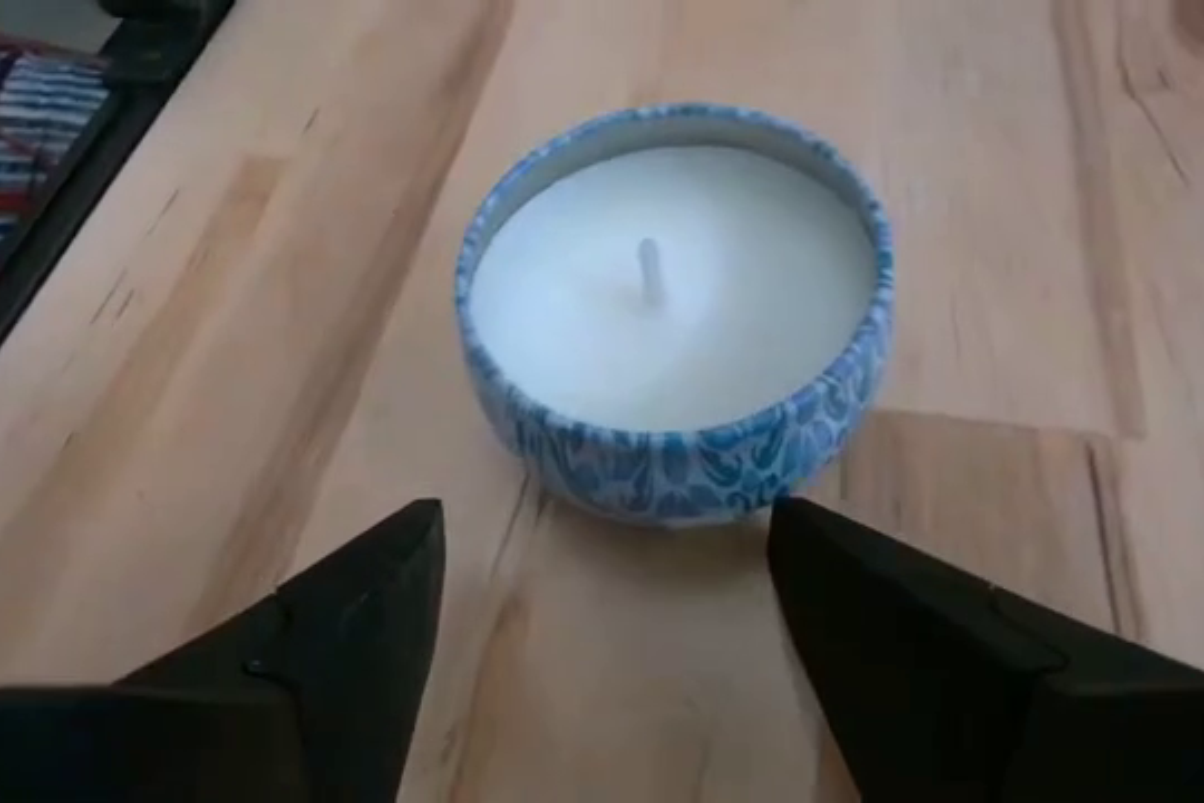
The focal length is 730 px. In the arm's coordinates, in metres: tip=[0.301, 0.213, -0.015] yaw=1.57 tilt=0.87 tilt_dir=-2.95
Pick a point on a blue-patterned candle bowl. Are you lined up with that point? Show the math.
Blue-patterned candle bowl: pixel (652, 478)
Spot straight below the gripper: (623, 524)
Gap right in the picture ≈ 0.007 m
Gap up in the picture ≈ -0.003 m
Picture right, in the arm's axes = (cos(yaw), sin(yaw)) = (cos(1.57), sin(1.57)) = (0.001, 1.000)
Picture up, in the arm's axes = (-sin(yaw), cos(yaw)) = (-1.000, 0.001)
Move = gap right × picture right + gap up × picture up = 0.007 × (0.001, 1.000) + (-0.003) × (-1.000, 0.001) = (0.003, 0.007) m
New position = tip + move = (0.301, 0.213) + (0.003, 0.007) = (0.304, 0.220) m
Distance to move = √(0.003² + 0.007²) = 0.008 m
Lined up (within 0.02 m)? 0.008 < 0.02, so yes
